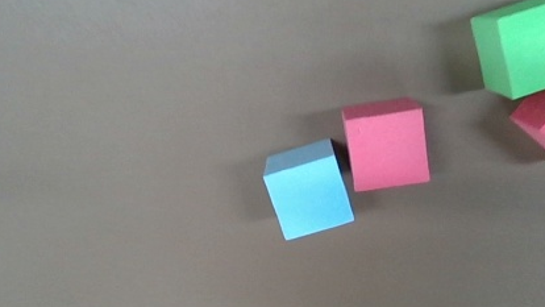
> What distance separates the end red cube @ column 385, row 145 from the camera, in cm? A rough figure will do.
Estimated at 41 centimetres.
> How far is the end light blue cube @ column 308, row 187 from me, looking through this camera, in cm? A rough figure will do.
It's roughly 42 centimetres from the lens.
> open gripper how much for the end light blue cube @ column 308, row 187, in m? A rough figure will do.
The end light blue cube @ column 308, row 187: about 0.06 metres.
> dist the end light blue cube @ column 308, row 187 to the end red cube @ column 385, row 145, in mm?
70 millimetres
